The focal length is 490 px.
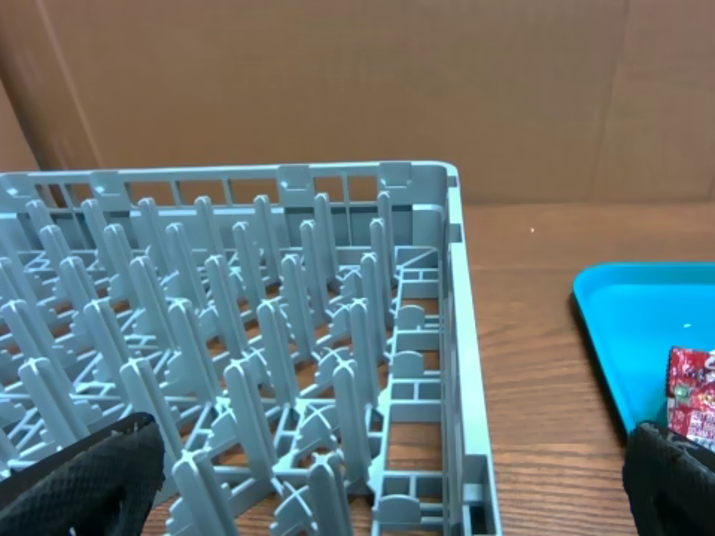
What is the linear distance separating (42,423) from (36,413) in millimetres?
15

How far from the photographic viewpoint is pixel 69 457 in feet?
0.247

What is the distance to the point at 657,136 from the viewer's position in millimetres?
529

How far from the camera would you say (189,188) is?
50.8 cm

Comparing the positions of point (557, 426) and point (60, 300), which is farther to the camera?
point (60, 300)

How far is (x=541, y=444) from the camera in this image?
0.932 ft

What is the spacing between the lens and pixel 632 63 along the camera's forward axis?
497 millimetres

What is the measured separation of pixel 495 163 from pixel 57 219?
1.587 feet

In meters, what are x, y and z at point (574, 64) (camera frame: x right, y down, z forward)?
(0.236, -0.221, 0.507)

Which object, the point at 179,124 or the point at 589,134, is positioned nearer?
the point at 589,134

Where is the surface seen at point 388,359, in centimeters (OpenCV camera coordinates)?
(2.3, 6.6, 34.7)

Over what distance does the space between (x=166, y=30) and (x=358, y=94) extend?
23.1 centimetres

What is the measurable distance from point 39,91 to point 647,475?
75.5 cm

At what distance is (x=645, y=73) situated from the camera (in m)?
0.499

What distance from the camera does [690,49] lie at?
0.481 metres

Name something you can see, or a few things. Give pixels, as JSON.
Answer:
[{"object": "dish rack", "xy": [216, 343]}]

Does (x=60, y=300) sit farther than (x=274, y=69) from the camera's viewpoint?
No

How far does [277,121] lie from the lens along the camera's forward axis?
0.600m
